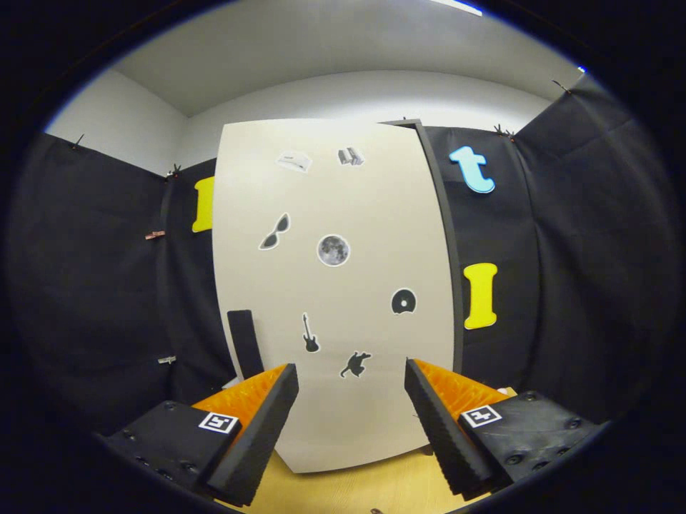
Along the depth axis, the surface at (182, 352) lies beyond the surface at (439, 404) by 0.775 m.
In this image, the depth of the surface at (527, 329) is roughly 0.736 m.
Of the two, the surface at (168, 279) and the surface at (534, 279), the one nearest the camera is the surface at (534, 279).
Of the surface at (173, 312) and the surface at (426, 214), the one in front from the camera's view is the surface at (426, 214).
